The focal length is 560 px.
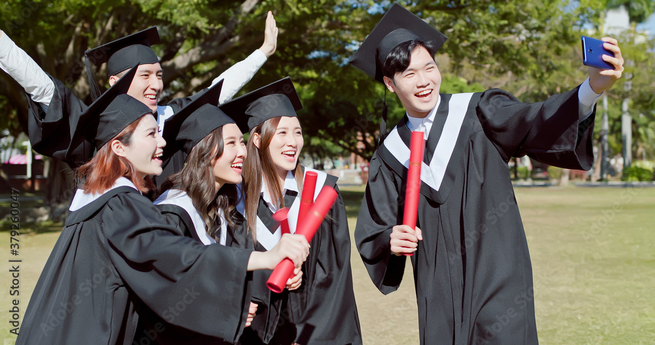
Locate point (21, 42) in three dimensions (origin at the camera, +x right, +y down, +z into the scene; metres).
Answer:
(-6.18, -2.63, 11.23)

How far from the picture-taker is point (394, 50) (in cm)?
277

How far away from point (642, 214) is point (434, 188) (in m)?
16.2

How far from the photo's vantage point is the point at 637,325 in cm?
545

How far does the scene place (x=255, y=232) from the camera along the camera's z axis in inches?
128

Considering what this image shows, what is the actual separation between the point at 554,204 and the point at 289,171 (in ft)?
58.9

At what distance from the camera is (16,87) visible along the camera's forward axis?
12.8 meters

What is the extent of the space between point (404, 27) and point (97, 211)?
5.83 feet

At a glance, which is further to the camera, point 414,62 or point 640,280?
point 640,280

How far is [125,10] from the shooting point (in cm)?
1211

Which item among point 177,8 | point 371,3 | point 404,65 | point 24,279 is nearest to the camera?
point 404,65

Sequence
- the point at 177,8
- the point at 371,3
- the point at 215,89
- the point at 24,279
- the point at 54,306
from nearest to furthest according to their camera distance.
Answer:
the point at 54,306
the point at 215,89
the point at 24,279
the point at 177,8
the point at 371,3

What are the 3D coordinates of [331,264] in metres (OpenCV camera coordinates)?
(0.03, 0.55, 3.35)

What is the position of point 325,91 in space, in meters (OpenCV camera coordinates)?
(-0.07, -2.42, 16.69)

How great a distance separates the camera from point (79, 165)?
305 cm

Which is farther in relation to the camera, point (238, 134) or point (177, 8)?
point (177, 8)

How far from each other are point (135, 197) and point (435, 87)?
1.47 meters

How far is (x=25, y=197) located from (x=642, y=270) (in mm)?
25723

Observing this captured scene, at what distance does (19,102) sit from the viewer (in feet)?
44.2

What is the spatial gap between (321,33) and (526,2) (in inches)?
187

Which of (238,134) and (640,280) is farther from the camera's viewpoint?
(640,280)

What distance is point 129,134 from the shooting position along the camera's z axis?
2.55m

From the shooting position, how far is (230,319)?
221 cm
